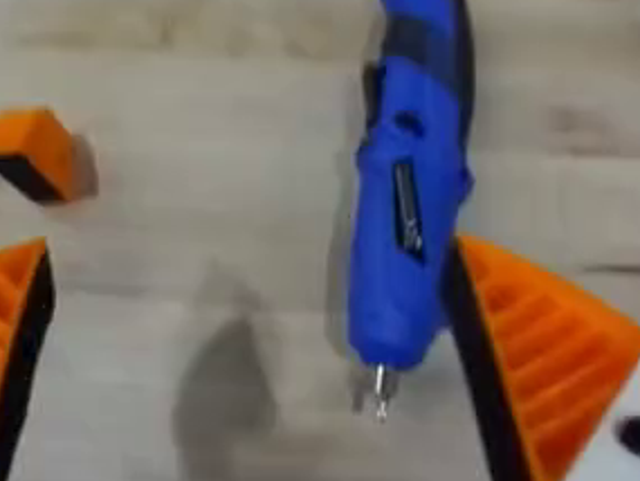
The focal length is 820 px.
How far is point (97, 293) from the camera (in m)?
0.417
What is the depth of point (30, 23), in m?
0.461
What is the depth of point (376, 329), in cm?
36.3
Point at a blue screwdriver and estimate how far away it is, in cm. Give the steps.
Location: (412, 160)
Edge pixels: (359, 191), (462, 199)
Size in pixels = √((462 − 359)² + (199 − 191)²) = 103 px
True size ≈ 4.9 cm
Depth = focal length × true size ÷ size in pixels = 820 × 4.9 ÷ 103 = 39.0 cm
